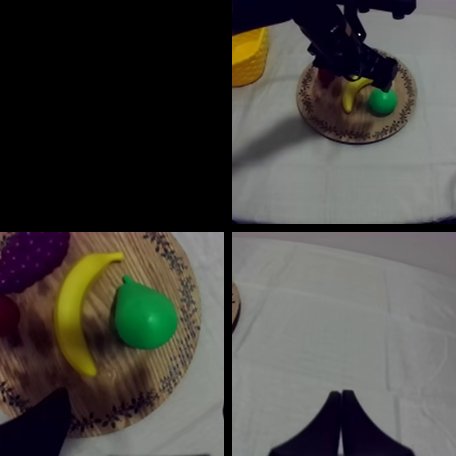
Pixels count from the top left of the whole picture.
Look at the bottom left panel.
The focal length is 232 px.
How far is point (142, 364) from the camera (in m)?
0.29
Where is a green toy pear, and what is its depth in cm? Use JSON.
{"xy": [145, 318], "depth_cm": 23.8}
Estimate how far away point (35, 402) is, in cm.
26.6
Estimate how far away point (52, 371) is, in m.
0.28
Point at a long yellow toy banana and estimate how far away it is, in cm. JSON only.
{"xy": [74, 321], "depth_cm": 24.4}
